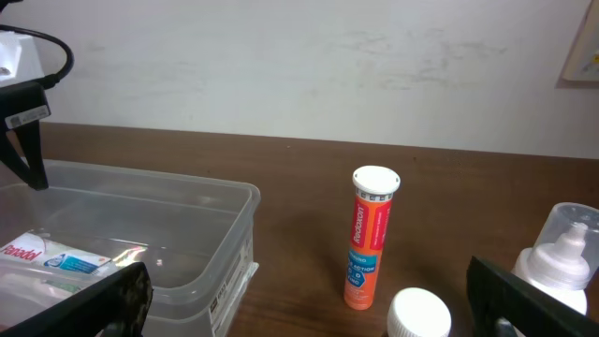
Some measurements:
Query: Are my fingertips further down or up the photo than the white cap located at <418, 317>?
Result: up
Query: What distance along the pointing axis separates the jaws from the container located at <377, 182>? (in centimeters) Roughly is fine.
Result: 12 centimeters
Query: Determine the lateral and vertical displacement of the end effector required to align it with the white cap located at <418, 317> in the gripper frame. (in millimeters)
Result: 60 millimeters right, 58 millimeters down
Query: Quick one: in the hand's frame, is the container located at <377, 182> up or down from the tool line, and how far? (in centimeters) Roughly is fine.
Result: 3 centimeters down
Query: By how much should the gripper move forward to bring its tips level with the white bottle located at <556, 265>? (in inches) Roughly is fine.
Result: 3 inches
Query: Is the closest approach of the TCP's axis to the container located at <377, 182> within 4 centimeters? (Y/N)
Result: N
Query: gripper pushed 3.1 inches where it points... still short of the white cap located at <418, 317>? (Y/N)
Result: N
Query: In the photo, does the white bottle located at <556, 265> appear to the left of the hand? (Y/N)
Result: N
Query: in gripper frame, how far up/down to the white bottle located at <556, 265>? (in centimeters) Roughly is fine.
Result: 6 centimeters down
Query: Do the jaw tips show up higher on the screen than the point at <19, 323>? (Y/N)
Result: Y
